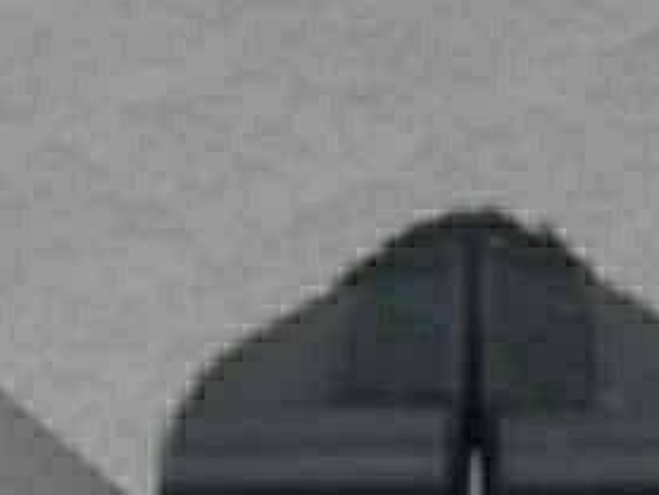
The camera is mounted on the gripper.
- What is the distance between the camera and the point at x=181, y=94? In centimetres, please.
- Maybe 261.1 cm.
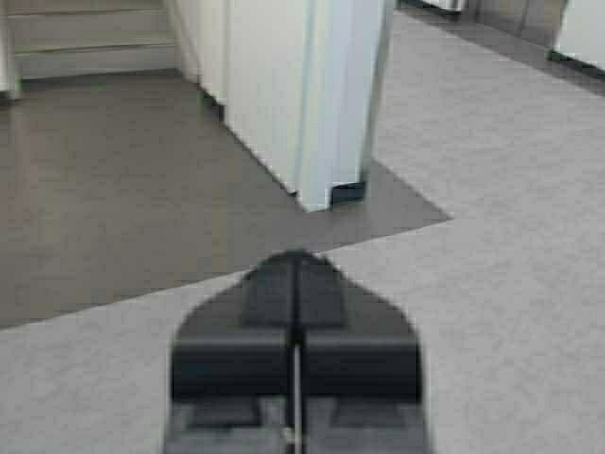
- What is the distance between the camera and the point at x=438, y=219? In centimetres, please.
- Maybe 248.7 cm.
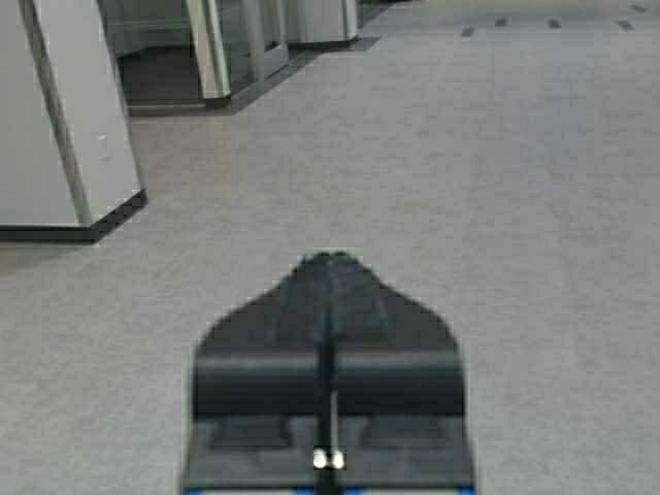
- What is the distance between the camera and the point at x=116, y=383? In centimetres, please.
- Maybe 204.9 cm.
